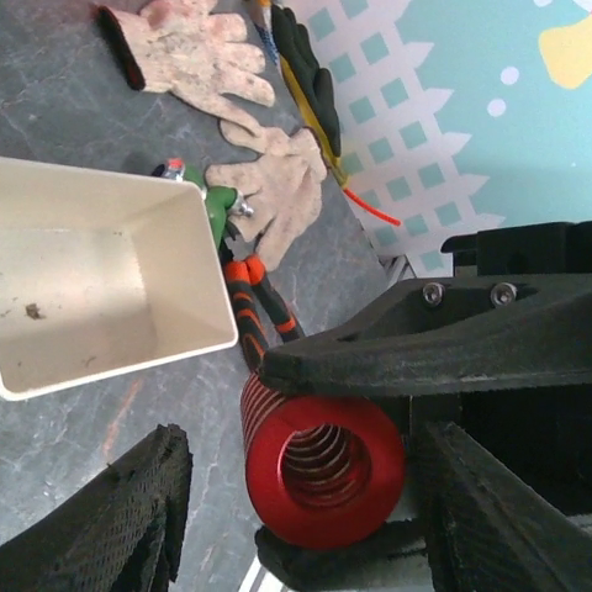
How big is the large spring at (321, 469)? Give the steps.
True size: about 3.0 cm
Edges: (245, 452), (401, 488)
Size in pixels = sqrt((401 - 245)^2 + (488 - 452)^2) = 160 px
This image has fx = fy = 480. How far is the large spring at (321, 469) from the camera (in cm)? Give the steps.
Distance = focal length * true size / size in pixels = 480 * 3.0 / 160 = 9.0 cm
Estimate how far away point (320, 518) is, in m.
0.086
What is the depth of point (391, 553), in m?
0.093
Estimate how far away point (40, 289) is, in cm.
28.6
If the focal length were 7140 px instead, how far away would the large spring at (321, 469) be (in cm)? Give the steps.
Distance = focal length * true size / size in pixels = 7140 * 3.0 / 160 = 133.9 cm
